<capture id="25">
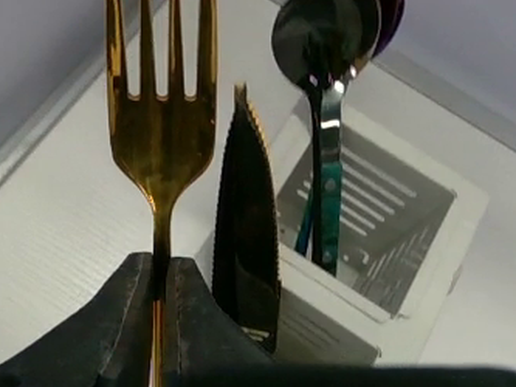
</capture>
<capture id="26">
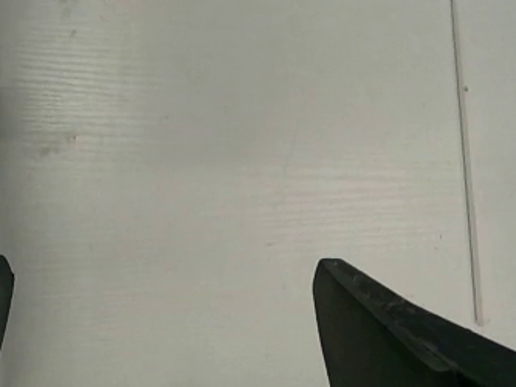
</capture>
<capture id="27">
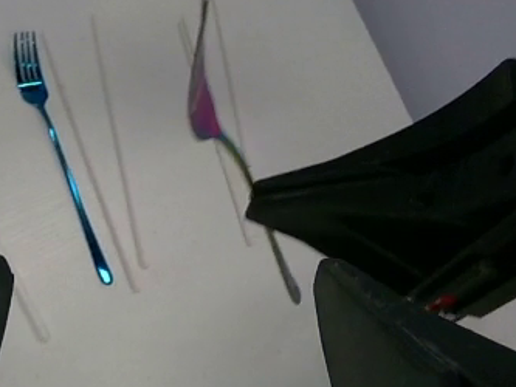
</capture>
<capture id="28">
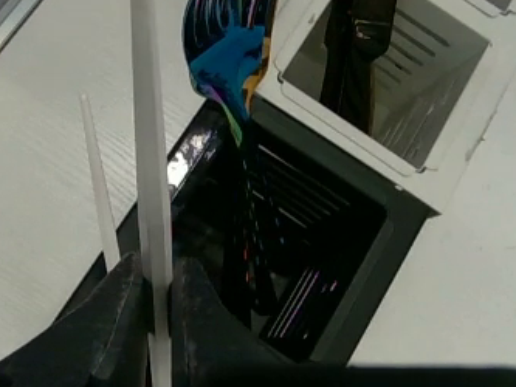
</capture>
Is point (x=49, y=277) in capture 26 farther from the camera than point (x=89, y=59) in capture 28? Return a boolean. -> false
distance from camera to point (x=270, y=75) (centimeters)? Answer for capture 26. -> 36.3 cm
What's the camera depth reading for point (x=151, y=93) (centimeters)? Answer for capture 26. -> 34.2 cm
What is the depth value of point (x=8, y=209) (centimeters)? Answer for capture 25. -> 38.0 cm
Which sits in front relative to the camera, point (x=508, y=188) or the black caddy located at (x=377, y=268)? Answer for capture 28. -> the black caddy located at (x=377, y=268)
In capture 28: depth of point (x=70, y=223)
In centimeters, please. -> 35.4 cm
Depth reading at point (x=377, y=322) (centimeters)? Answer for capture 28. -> 38.5 cm
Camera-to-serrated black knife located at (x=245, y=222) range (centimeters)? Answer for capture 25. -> 23.7 cm
